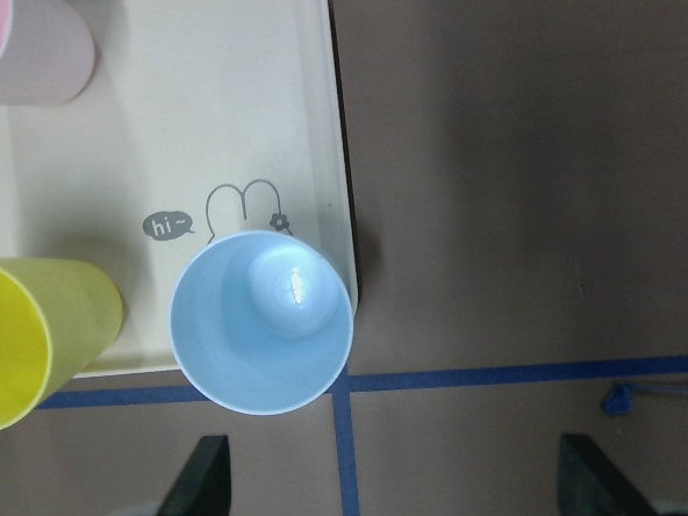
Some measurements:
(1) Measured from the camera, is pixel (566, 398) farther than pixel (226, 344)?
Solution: yes
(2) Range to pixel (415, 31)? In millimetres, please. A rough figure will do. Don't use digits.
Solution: two hundred eighty-five millimetres
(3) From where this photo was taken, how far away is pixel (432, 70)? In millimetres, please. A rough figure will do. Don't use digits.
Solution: two hundred eighty-six millimetres
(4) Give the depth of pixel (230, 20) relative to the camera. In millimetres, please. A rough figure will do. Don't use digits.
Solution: two hundred eighty-nine millimetres
